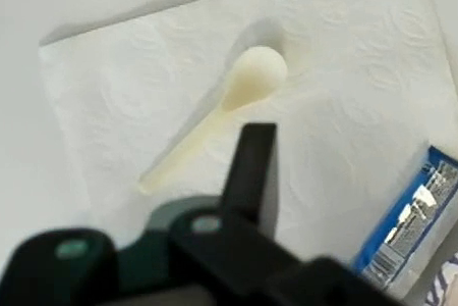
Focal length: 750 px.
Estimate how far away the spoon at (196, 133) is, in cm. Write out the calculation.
Actual size ≈ 14.4 cm
Opposite edges: (141, 189), (278, 52)
Apparent size = sqrt((278 - 141)^2 + (189 - 52)^2) = 194 px
Depth = focal length * actual size / apparent size = 750 * 14.4 / 194 = 55.7 cm
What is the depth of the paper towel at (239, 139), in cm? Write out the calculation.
Actual size ≈ 28.2 cm
Opposite edges: (83, 184), (451, 78)
Apparent size = sqrt((451 - 83)^2 + (184 - 78)^2) = 383 px
Depth = focal length * actual size / apparent size = 750 * 28.2 / 383 = 55.2 cm
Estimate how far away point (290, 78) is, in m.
0.538
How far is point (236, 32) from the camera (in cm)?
53.2
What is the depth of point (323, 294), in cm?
9.2
